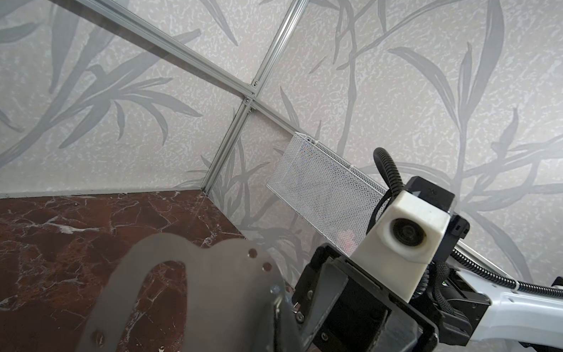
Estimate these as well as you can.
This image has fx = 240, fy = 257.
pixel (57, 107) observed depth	472 mm
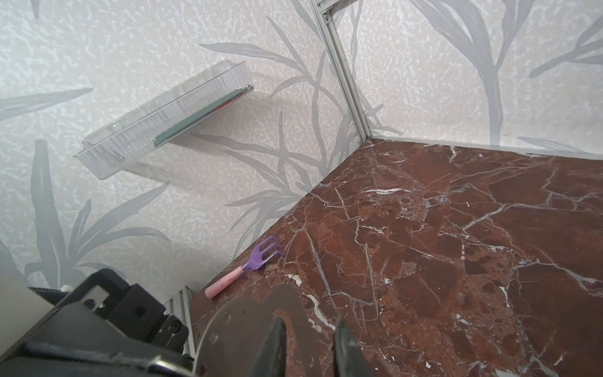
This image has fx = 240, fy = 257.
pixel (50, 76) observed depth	469 mm
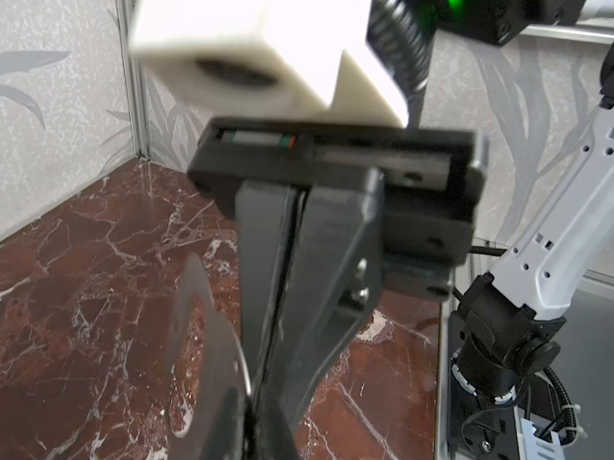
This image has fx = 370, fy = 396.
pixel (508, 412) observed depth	501 mm
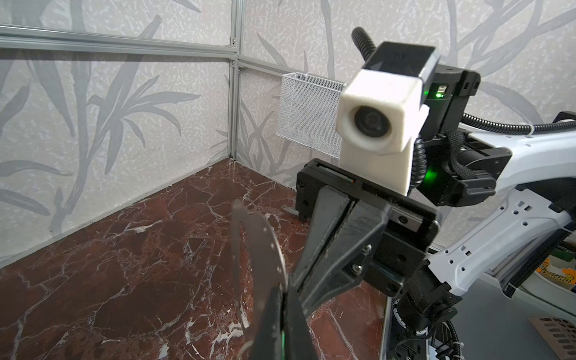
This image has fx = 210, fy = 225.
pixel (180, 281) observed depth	457 mm
